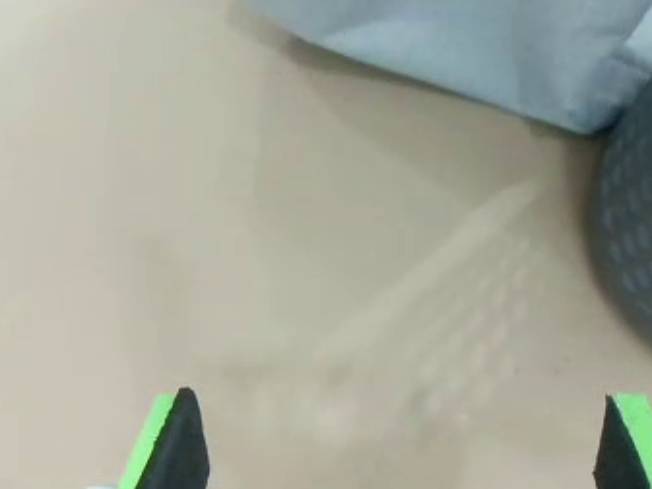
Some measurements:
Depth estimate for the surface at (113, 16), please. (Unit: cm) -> 44.9cm.
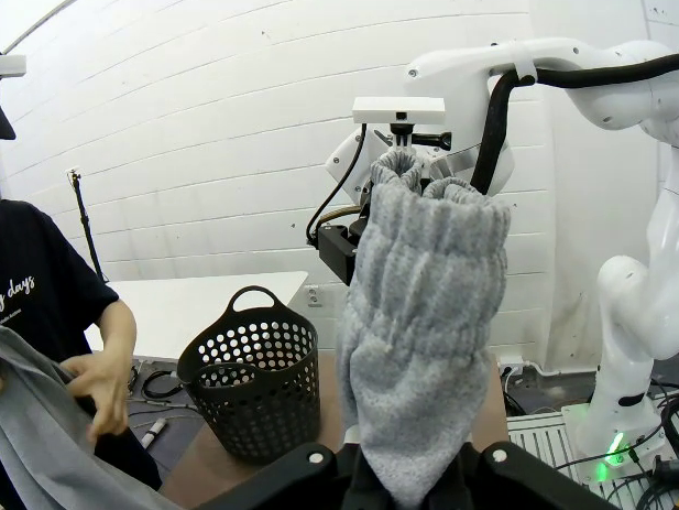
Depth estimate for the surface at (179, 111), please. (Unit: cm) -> 178.7cm.
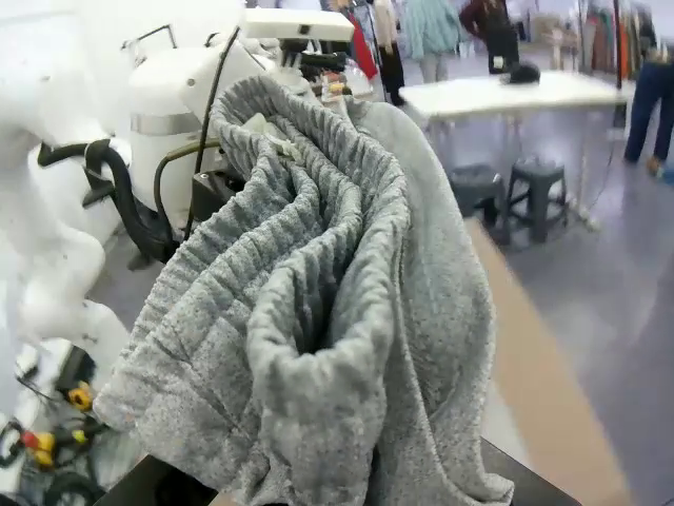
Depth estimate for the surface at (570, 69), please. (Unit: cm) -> 356.2cm.
